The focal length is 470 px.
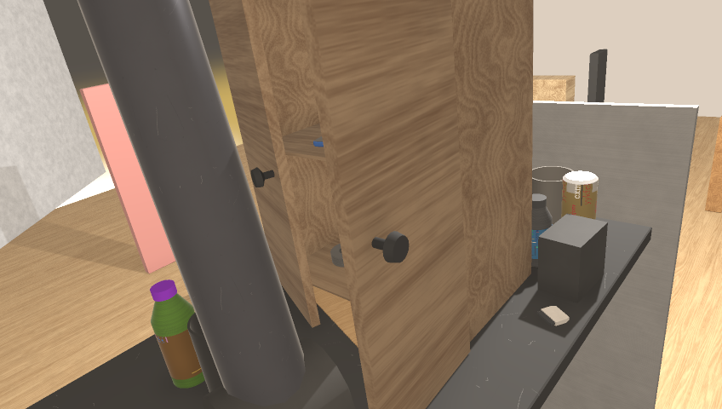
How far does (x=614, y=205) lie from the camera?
1.099 meters

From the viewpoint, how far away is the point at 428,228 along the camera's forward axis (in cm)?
48.5

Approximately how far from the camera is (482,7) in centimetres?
51.8

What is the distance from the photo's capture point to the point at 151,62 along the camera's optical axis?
0.303 m

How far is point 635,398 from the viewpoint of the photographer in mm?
1251

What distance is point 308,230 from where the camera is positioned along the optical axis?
90.2 centimetres

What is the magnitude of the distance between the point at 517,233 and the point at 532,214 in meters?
0.075

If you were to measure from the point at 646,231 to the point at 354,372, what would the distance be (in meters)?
0.592

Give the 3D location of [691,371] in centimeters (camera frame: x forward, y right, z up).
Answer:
(165.1, 116.4, -58.9)

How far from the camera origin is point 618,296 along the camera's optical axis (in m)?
1.175

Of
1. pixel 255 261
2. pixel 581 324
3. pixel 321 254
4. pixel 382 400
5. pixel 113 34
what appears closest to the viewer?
pixel 113 34

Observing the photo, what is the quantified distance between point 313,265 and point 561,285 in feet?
1.401

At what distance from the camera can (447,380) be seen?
1.890ft

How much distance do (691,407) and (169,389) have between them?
1.651 meters

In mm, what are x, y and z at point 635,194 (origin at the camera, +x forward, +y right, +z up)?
(1058, 619, 22)

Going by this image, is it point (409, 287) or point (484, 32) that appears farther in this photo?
point (484, 32)

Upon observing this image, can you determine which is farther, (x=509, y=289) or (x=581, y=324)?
(x=509, y=289)
